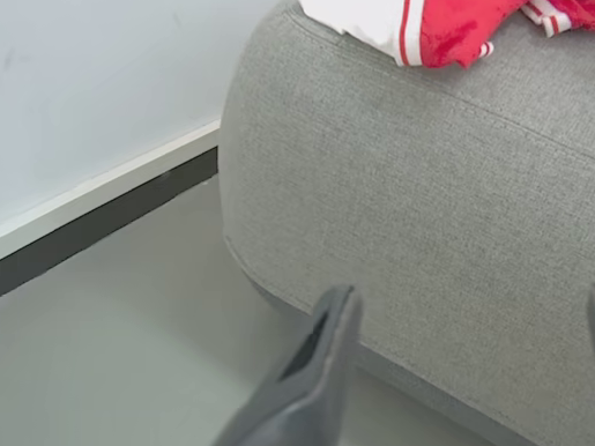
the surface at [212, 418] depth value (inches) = 20.8
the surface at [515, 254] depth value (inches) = 12.7
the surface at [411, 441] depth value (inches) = 19.9
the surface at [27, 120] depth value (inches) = 22.7
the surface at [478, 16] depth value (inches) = 12.4
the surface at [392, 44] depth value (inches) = 13.3
